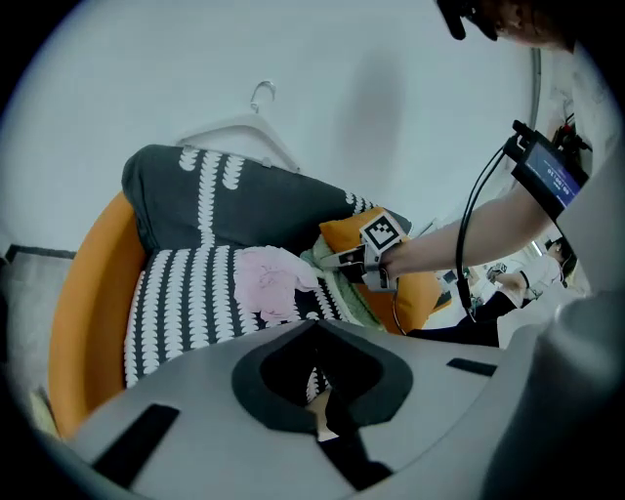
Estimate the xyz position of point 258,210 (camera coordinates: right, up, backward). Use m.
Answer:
(-0.177, 0.131, -0.455)

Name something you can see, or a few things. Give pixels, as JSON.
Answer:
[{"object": "plain white wall", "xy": [391, 78]}]

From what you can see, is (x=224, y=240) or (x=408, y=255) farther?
(x=224, y=240)

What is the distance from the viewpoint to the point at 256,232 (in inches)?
19.64

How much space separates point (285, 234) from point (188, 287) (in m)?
0.368

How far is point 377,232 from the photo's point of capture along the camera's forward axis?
0.270 metres

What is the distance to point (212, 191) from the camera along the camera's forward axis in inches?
14.03

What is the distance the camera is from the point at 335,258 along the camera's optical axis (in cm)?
32.0

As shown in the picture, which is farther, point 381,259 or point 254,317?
point 254,317

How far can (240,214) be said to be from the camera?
0.434m

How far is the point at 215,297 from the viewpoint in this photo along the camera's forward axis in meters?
0.355

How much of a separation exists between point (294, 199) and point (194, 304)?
0.440 meters

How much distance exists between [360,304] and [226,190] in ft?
1.906

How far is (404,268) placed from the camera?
0.258 m

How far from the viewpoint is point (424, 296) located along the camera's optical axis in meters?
0.459

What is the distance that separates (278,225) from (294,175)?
0.182m

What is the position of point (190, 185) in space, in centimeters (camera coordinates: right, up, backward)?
(-33.3, 18.0, -31.6)

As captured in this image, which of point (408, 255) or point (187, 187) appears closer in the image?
point (408, 255)
